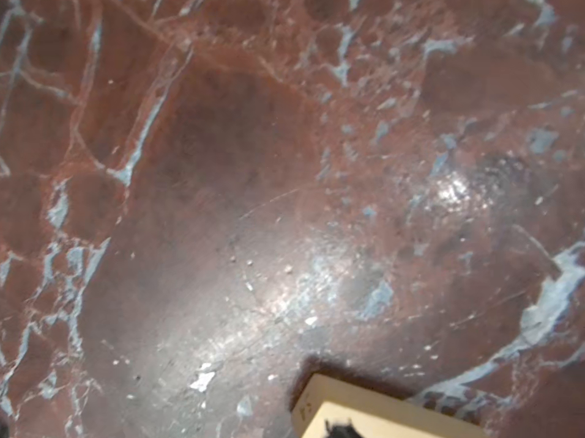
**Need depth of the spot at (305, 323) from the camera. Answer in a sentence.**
The distance between the lens and the spot at (305, 323) is 178 millimeters.

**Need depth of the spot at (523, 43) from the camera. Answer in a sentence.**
The distance between the lens and the spot at (523, 43) is 151 millimeters.

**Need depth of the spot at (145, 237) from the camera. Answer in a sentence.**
The distance between the lens and the spot at (145, 237) is 150 millimeters.

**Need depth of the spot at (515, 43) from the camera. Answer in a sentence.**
The distance between the lens and the spot at (515, 43) is 150 millimeters.

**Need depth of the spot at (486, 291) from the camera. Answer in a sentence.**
The distance between the lens and the spot at (486, 291) is 186 millimeters.

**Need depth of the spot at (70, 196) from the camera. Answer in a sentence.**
The distance between the lens and the spot at (70, 196) is 137 millimeters.

